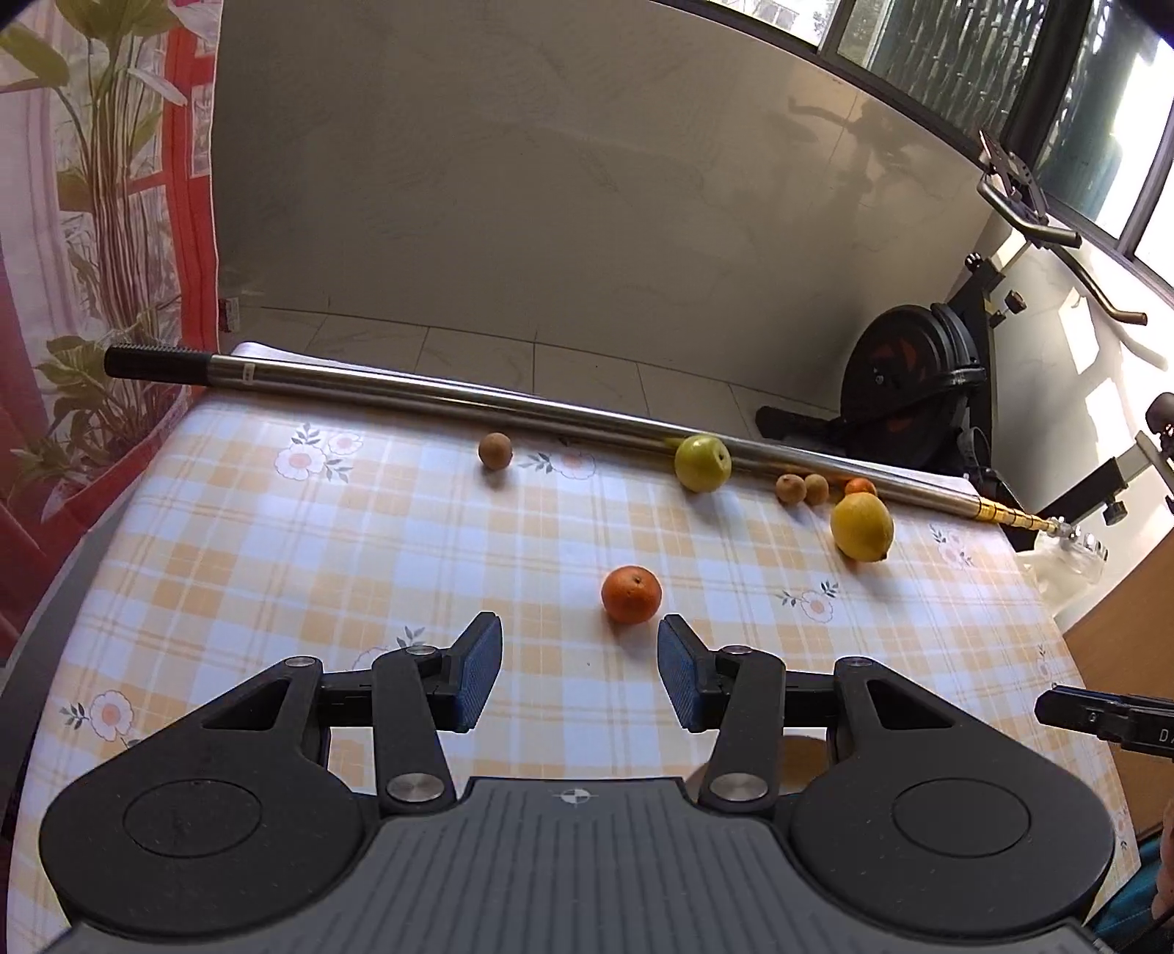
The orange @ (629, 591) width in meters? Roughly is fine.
0.04 m
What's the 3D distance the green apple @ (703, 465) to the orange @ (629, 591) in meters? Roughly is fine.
0.15 m
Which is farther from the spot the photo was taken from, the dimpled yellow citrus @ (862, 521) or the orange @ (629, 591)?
The dimpled yellow citrus
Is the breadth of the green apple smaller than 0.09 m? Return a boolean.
True
